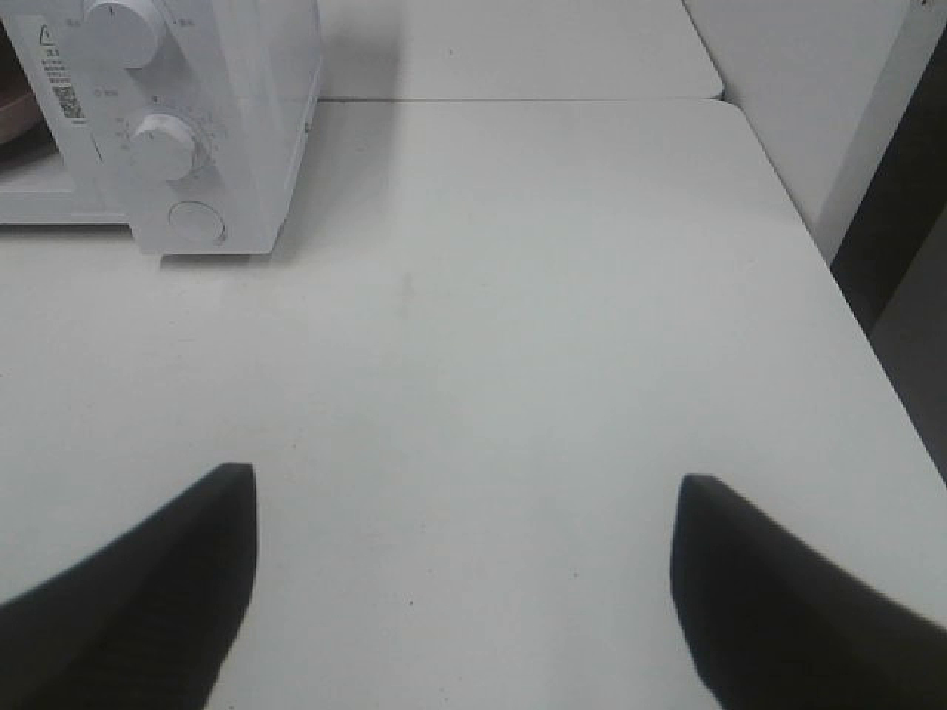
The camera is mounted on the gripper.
- If you want to line up with the round button at column 126, row 30, is it a left or a right move?
(A) right
(B) left
- B
- How far in front of the tool tip does the round button at column 126, row 30 sit along the approach axis, ignoring sideways offset?
(A) 22.3 inches
(B) 11.8 inches
- B
- For pointing straight at the round button at column 126, row 30, is the needed shift up or down in the camera frame?
(A) down
(B) up
- B
